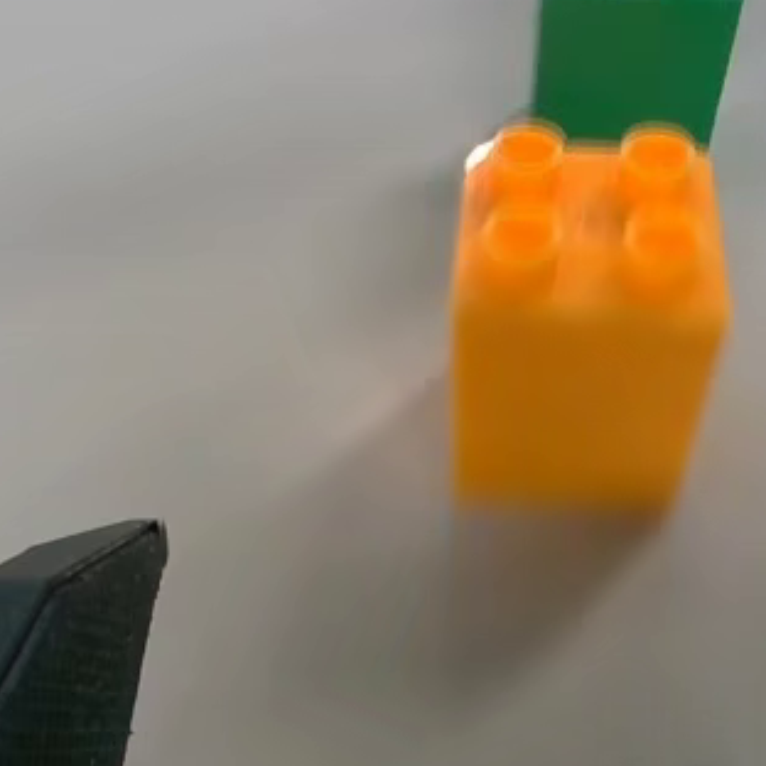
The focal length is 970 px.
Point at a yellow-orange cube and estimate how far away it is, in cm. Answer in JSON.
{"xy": [590, 293], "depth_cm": 11.3}
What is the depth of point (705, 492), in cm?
13.9
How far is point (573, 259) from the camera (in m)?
0.117
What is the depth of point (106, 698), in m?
0.082
